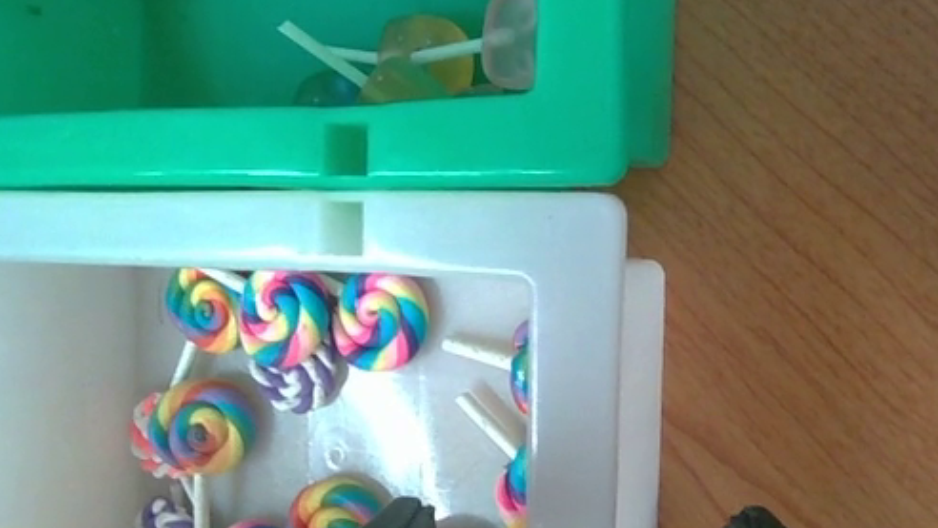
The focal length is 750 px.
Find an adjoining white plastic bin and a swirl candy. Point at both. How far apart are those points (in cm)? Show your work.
Adjoining white plastic bin: pixel (69, 334), depth ≈ 18.2 cm
Swirl candy: pixel (382, 315), depth ≈ 16.9 cm
Offset across the image ≈ 8.1 cm
Depth offset = 18.2 - 16.9 = 1.3 cm
Distance = sqrt(offset across the image^2 + depth offset^2) = sqrt(8.1^2 + 1.3^2) = 8.2 cm
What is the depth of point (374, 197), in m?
0.092
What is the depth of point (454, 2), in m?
0.171
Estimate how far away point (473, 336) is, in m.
0.171
